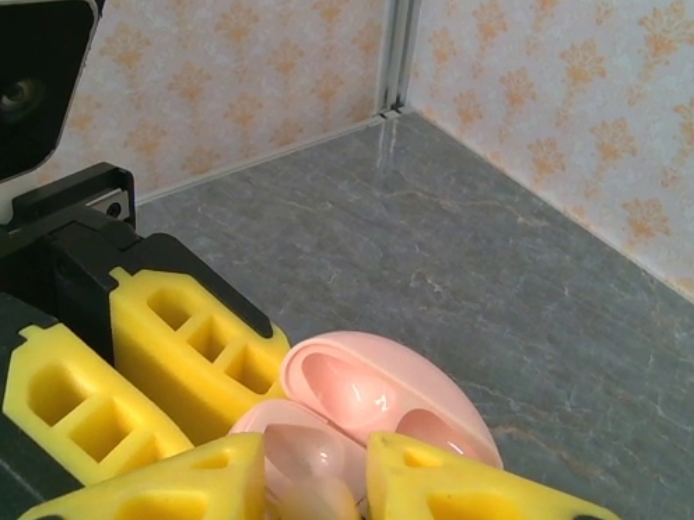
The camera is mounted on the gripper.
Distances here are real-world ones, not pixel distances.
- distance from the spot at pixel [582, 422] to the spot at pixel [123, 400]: 46.8 centimetres
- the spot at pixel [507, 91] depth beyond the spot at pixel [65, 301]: 59.0 centimetres
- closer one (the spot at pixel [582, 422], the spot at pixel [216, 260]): the spot at pixel [582, 422]
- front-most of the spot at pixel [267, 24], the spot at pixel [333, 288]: the spot at pixel [333, 288]
